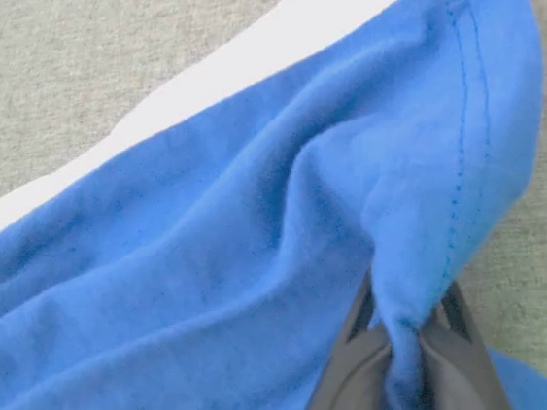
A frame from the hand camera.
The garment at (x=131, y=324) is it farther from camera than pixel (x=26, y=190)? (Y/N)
N.
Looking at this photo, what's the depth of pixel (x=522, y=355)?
Depth: 10 cm.
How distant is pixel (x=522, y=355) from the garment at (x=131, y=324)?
They're about 11 cm apart.
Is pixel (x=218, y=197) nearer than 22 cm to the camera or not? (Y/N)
Y.
